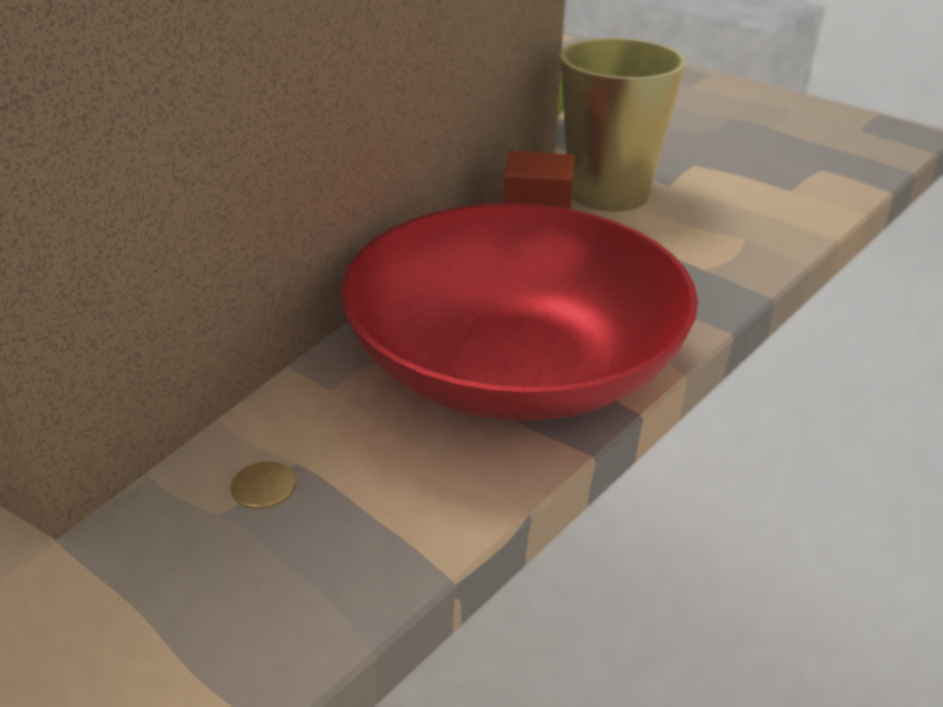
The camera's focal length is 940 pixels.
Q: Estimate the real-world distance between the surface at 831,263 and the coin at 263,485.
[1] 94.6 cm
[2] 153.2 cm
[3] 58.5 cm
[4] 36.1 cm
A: [4] 36.1 cm
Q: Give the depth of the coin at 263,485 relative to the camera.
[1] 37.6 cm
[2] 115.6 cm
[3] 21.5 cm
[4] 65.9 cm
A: [1] 37.6 cm
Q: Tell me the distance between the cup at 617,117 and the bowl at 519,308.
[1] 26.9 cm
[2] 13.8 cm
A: [2] 13.8 cm
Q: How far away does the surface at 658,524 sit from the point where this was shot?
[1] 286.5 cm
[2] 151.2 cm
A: [2] 151.2 cm
